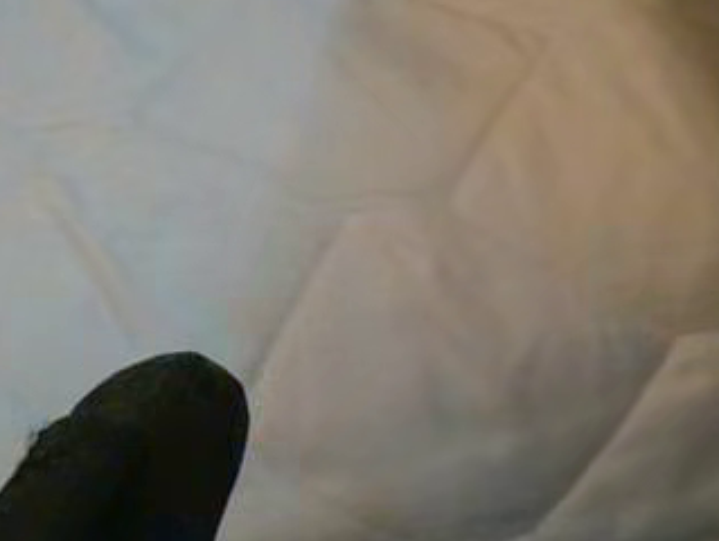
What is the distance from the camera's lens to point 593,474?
1.012 ft

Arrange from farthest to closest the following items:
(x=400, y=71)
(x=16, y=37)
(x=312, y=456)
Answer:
(x=16, y=37) → (x=400, y=71) → (x=312, y=456)

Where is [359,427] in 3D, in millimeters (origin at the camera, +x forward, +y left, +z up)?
(294, 0, -51)

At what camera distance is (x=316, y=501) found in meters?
0.29

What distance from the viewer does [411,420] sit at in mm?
295

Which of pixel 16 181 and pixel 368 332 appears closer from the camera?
pixel 368 332

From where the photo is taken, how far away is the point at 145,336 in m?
0.30

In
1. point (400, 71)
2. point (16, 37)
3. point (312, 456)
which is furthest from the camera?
point (16, 37)

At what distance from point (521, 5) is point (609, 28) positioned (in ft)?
0.12

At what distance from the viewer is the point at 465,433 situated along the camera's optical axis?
296 millimetres

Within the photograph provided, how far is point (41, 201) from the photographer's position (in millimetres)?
338

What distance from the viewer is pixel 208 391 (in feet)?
0.32

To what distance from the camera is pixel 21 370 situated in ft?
1.00

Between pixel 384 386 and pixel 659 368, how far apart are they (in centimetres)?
9.3

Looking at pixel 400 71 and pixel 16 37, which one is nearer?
pixel 400 71

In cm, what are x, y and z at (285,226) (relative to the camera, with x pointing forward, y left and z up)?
(31.6, 2.4, 1.4)

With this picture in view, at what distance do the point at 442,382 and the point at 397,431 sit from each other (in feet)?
0.07

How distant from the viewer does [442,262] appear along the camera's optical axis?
0.30 meters

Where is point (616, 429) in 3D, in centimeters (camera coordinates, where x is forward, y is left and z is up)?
(30.4, -8.8, -5.4)

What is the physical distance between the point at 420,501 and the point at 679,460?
0.10 m

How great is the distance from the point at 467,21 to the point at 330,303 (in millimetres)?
126

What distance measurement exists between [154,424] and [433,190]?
0.786 feet
